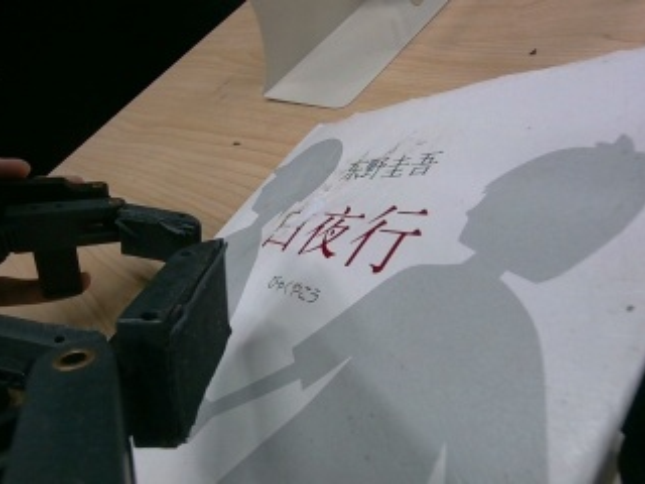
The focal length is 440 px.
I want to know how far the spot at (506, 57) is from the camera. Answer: Approximately 22.8 cm
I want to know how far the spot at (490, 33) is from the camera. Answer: Approximately 25.0 cm
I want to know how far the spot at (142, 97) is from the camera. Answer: Approximately 46.8 cm
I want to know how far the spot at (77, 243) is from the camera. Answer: Approximately 19.6 cm
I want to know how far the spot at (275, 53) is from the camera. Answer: Approximately 32.0 cm
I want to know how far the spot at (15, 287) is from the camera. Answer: Approximately 22.3 cm
